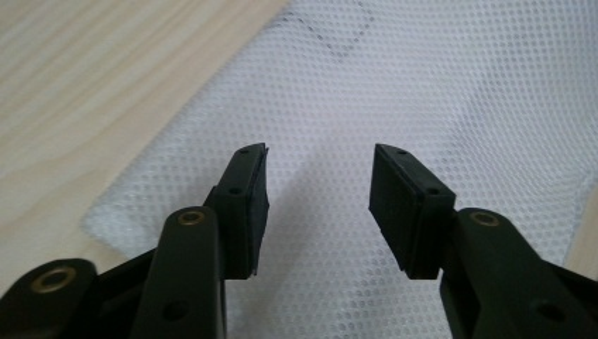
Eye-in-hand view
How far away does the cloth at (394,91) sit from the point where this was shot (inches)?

approximately 6.7 in

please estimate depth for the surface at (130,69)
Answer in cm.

approximately 15.0 cm

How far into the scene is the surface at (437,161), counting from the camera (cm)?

approximately 16.2 cm

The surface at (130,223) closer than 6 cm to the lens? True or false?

false

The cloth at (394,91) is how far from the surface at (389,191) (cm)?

approximately 9.6 cm

